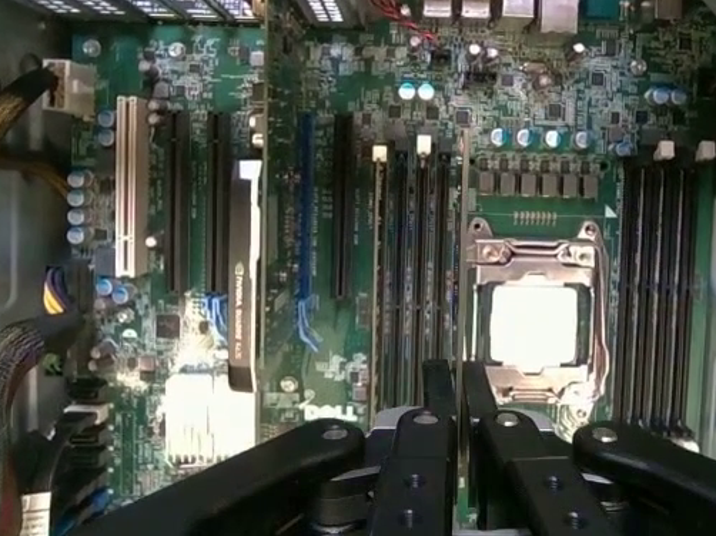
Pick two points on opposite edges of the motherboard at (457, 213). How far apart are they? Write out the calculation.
True size ≈ 31.1 cm
Opposite edges: (89, 263), (709, 179)
Size in pixels = √((709 − 89)² + (263 − 179)²) = 626 px
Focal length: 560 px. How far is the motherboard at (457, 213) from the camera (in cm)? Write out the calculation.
Depth = focal length × true size / size in pixels = 560 × 31.1 / 626 = 27.8 cm
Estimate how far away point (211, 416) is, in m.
0.27
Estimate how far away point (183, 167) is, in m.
0.27
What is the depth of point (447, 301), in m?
0.28
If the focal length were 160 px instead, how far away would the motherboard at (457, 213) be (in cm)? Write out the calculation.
Depth = focal length × true size / size in pixels = 160 × 31.1 / 626 = 7.9 cm
